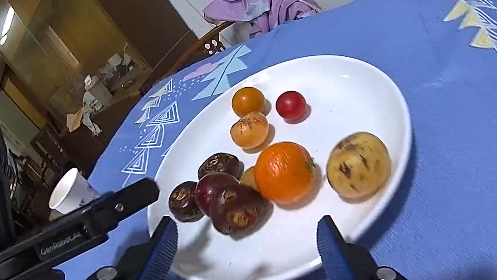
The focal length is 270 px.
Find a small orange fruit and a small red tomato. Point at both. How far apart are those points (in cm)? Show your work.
Small orange fruit: at (248, 101), depth ≈ 29.5 cm
Small red tomato: at (291, 105), depth ≈ 26.1 cm
Offset across the image ≈ 4.4 cm
Depth offset = 29.5 - 26.1 = 3.4 cm
Total distance = √(offset across the image² + depth offset²) = √(4.4² + 3.4²) = 5.6 cm
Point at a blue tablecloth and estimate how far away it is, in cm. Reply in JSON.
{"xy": [466, 195], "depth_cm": 14.0}
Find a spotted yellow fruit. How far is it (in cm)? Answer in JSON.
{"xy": [359, 164], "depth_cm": 15.2}
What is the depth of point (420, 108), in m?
0.207
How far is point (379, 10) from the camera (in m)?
0.342
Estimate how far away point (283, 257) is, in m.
0.180
